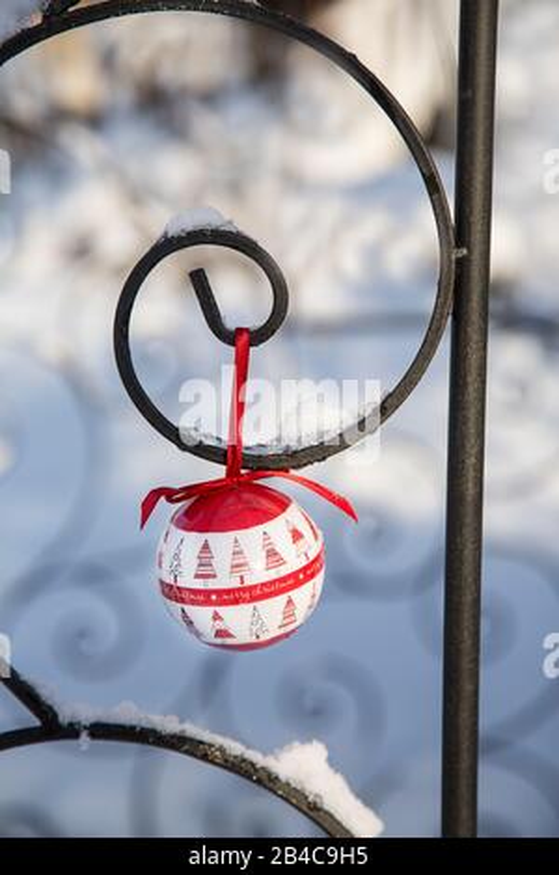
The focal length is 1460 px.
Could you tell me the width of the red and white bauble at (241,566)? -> 7.4 centimetres
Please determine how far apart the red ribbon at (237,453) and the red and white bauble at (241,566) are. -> 5.2 centimetres
